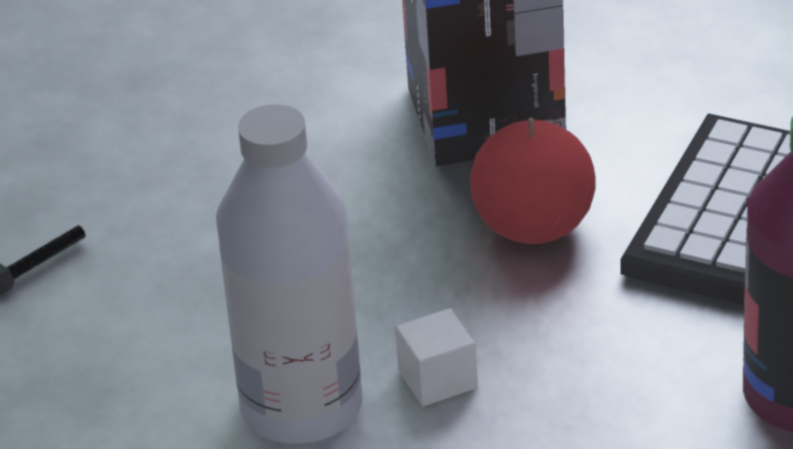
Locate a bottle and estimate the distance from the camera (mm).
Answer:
[288,285], 1258 mm

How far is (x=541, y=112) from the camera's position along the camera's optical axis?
147.2cm

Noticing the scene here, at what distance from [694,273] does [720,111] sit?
0.153m

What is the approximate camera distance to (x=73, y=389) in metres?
1.358

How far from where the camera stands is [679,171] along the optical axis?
4.732 ft

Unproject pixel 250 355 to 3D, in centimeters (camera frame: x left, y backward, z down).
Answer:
(6.8, -129.4, 6.1)

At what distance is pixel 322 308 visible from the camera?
1.273 metres

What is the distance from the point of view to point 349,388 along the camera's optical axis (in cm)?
131.6

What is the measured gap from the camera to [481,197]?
1403mm

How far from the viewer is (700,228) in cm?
140.0

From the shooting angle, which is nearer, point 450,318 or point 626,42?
point 450,318

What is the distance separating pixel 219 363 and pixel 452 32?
0.695 ft

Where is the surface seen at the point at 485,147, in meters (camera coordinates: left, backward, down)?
(-0.045, -1.408, -0.039)

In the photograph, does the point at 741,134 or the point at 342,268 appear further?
the point at 741,134

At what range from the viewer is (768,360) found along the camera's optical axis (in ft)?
4.226

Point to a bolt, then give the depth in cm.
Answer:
(38, 257), 142.7 cm

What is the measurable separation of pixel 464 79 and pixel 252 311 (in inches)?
9.16

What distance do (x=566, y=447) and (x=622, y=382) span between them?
0.053 meters
